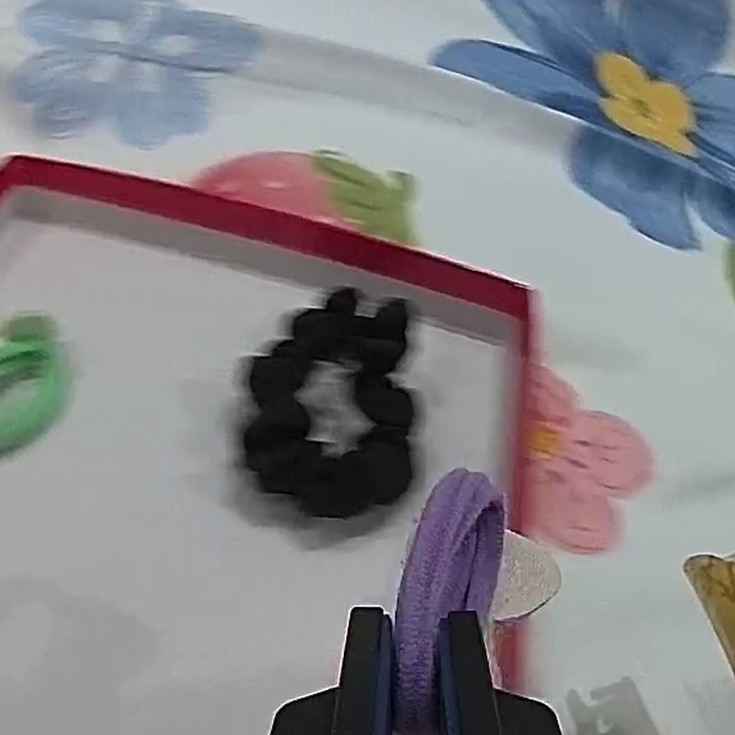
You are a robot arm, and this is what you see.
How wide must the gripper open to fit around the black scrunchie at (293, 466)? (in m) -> 0.051
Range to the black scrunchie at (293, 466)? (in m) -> 0.227
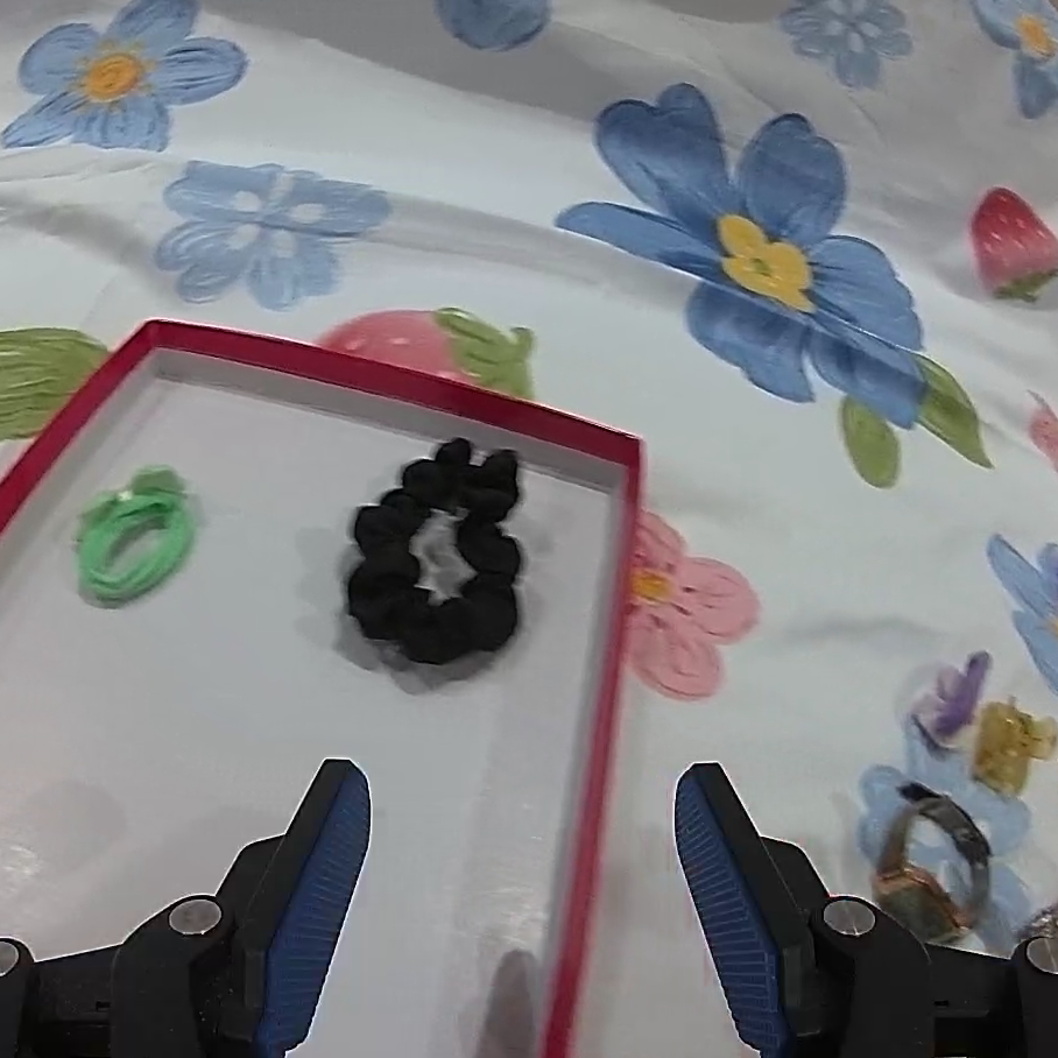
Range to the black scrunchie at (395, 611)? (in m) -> 0.213
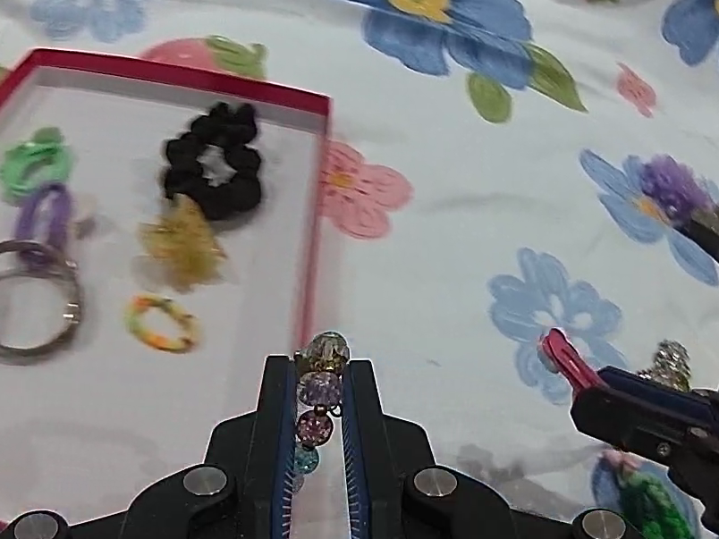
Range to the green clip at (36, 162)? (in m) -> 0.288
